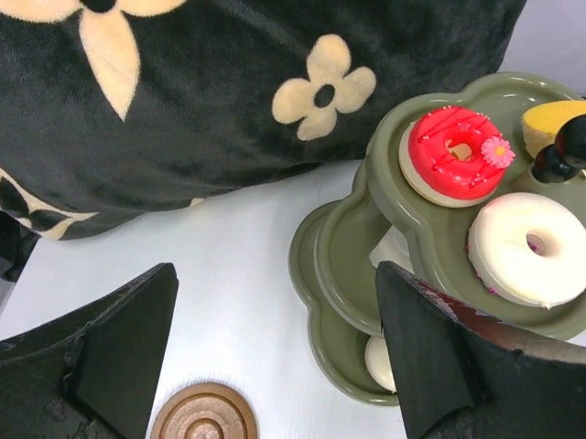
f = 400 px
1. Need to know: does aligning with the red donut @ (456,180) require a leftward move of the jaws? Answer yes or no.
no
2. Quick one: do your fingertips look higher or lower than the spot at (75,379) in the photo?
higher
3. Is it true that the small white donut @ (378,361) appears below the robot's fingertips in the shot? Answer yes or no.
yes
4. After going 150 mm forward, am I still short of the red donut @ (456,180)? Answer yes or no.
no
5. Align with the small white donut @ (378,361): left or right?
right
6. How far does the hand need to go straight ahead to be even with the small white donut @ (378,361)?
0.067 m
